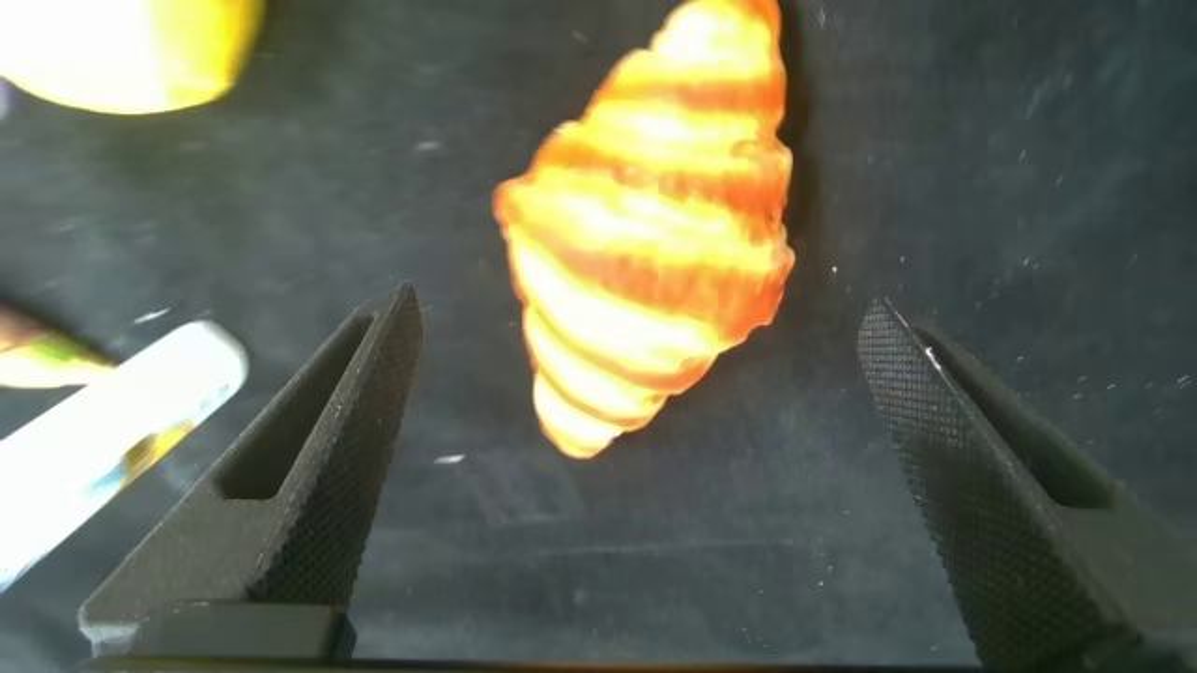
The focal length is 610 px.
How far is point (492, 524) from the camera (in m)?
0.285
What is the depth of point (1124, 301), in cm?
17.4
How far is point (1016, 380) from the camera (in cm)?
19.3
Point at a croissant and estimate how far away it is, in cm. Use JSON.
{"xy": [644, 214], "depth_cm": 14.8}
